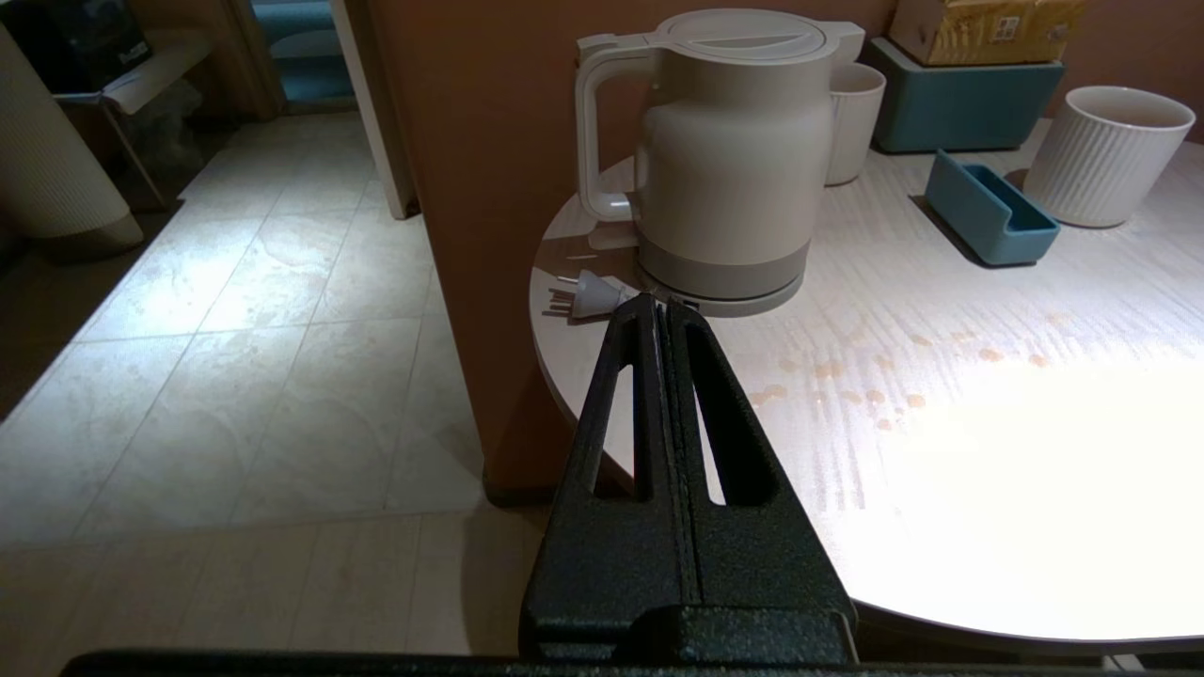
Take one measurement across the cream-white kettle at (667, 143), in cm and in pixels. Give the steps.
True span ≈ 17.6 cm
Endpoints: (576, 130), (826, 168)
Span in pixels = √((826 - 576)² + (168 - 130)²) = 253 px
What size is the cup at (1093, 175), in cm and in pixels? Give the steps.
True span ≈ 13.2 cm
Endpoints: (1067, 223), (1140, 90)
Span in pixels = √((1140 - 1067)² + (223 - 90)²) = 152 px
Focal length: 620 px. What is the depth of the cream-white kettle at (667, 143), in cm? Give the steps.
Distance from the camera = focal length × true span / span in pixels = 620 × 17.6 / 253 = 43.1 cm
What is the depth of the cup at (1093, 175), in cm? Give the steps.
Distance from the camera = focal length × true span / span in pixels = 620 × 13.2 / 152 = 53.8 cm
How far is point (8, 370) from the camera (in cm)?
151.4
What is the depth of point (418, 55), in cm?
66.4
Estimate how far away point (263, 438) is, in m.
1.335
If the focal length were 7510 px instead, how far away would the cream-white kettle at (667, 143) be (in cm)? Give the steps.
Distance from the camera = focal length × true span / span in pixels = 7510 × 17.6 / 253 = 522.4 cm
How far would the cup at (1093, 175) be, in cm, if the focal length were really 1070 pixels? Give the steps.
Distance from the camera = focal length × true span / span in pixels = 1070 × 13.2 / 152 = 92.9 cm
